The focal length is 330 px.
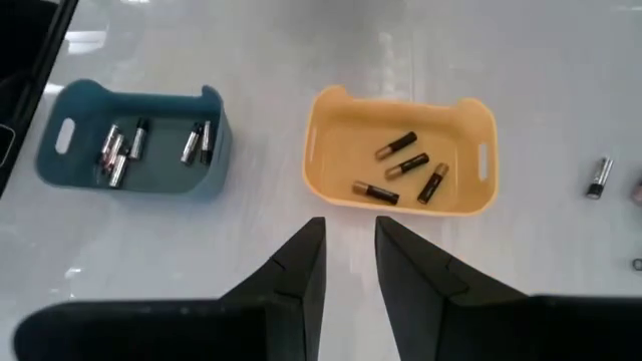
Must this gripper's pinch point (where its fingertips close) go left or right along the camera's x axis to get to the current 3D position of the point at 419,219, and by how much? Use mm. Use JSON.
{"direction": "right", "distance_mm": 82}

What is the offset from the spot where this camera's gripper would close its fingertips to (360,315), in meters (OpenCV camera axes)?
(0.024, 0.099, 0.175)

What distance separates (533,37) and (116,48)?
0.475m

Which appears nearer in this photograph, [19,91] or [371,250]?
[371,250]

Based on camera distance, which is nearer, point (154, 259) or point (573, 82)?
point (154, 259)

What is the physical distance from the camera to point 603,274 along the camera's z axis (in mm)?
286

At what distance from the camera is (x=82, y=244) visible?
0.310 meters

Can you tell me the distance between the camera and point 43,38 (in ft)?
1.247

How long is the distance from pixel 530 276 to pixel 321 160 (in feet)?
0.708

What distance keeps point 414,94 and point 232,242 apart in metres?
0.239

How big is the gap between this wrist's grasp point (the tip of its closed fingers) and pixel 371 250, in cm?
19.9

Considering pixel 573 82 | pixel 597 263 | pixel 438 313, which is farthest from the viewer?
pixel 573 82

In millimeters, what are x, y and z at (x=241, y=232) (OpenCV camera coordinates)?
(-76, 48, 309)

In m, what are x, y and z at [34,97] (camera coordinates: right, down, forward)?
(-0.320, -0.093, 0.360)

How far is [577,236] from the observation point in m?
0.296

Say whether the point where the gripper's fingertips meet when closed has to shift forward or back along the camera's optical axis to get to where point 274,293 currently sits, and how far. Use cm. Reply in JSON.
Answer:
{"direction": "back", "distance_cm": 4.9}

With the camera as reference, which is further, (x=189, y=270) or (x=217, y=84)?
(x=217, y=84)

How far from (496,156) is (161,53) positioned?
0.366 meters

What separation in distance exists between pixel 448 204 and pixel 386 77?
15.0 cm

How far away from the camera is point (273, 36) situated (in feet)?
1.224

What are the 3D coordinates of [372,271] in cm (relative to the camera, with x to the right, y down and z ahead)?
(4.6, 8.2, 29.5)

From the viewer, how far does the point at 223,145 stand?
0.973 feet

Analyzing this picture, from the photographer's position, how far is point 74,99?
0.299 metres

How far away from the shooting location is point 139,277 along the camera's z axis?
0.300m

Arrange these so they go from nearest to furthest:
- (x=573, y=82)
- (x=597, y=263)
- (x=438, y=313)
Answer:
(x=438, y=313) < (x=597, y=263) < (x=573, y=82)

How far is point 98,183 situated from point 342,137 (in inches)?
9.67

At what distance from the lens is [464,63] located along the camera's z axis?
353 millimetres
